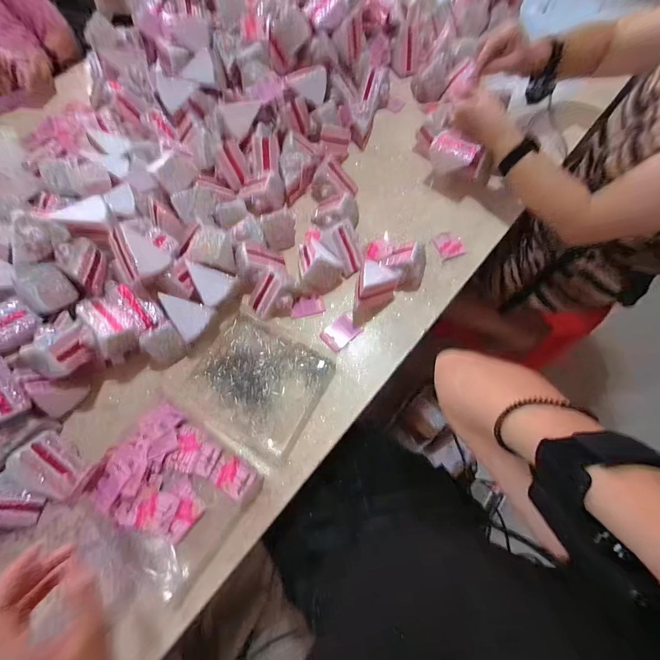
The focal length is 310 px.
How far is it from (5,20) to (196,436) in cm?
119.3

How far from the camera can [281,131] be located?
64.8 centimetres

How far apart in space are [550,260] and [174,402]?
80.2cm

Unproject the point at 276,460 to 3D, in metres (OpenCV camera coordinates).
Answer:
(-0.079, 0.190, 0.453)

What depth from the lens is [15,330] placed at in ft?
1.429

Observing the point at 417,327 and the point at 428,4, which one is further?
the point at 428,4

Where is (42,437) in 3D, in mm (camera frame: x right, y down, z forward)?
(-391, 146, 423)

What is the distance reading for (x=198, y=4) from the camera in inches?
27.10

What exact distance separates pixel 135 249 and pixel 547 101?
0.835 meters

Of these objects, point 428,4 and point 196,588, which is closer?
point 196,588

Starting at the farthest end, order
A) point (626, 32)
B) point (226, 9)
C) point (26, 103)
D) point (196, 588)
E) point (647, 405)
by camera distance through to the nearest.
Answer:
1. point (647, 405)
2. point (26, 103)
3. point (226, 9)
4. point (626, 32)
5. point (196, 588)

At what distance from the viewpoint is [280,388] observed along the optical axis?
0.490 m

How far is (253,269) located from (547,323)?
30.34 inches

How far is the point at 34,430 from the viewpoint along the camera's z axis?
1.454 ft

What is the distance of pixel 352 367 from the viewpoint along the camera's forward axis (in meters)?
0.512

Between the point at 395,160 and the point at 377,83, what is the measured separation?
0.199 meters

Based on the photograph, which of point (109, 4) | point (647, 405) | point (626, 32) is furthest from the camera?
point (647, 405)

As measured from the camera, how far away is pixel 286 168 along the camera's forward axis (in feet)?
1.972

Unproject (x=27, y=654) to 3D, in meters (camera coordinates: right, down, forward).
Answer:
(-0.212, 0.228, 0.218)

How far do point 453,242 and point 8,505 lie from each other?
0.792 m

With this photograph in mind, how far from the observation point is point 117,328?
44.9cm

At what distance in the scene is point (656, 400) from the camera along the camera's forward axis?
1162mm

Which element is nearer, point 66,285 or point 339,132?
point 66,285
